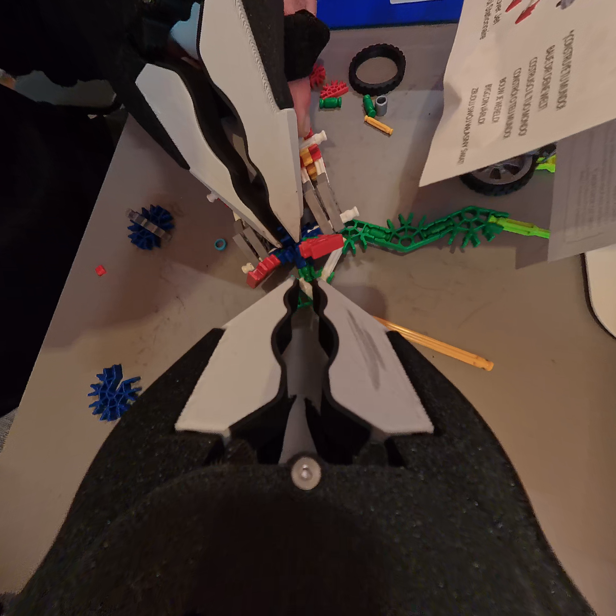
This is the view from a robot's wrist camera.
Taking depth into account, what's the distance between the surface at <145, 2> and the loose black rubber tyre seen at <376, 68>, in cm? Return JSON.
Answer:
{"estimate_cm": 18.0}
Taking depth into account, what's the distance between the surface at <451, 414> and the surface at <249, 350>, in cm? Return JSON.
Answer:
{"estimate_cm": 6.2}
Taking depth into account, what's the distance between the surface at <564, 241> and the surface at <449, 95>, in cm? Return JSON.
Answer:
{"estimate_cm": 9.2}
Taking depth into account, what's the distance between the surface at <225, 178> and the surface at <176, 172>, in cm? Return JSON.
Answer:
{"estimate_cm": 12.6}
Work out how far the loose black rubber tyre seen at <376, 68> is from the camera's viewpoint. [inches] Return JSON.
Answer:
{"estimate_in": 8.3}
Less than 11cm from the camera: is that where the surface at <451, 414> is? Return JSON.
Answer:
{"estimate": true}
